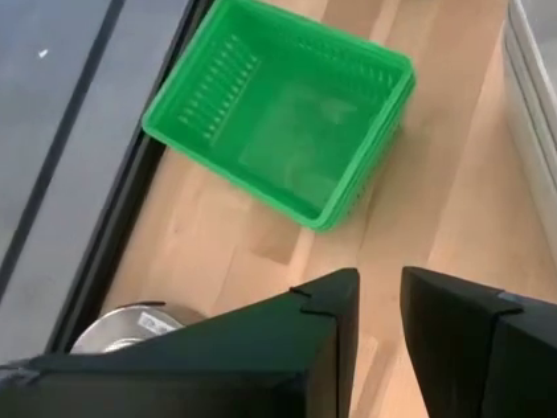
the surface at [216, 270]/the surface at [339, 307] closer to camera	surface at [339, 307]
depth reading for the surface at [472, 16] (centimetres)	32.2
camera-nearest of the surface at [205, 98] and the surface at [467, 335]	surface at [467, 335]
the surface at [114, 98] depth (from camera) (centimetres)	164.1
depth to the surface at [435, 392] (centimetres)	7.4
